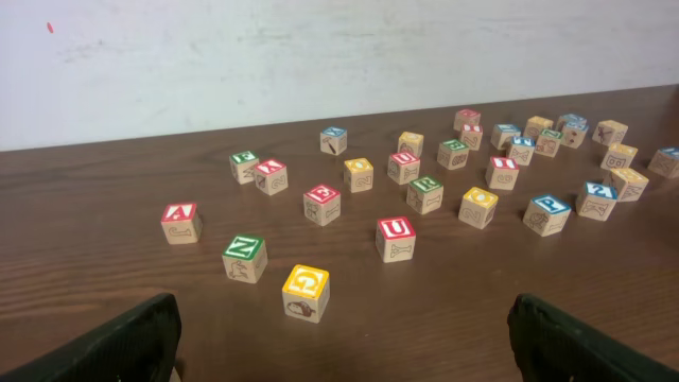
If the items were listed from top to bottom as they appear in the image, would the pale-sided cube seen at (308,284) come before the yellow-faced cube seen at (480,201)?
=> no
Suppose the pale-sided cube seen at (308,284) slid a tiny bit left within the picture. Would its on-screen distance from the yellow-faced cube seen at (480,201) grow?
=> yes
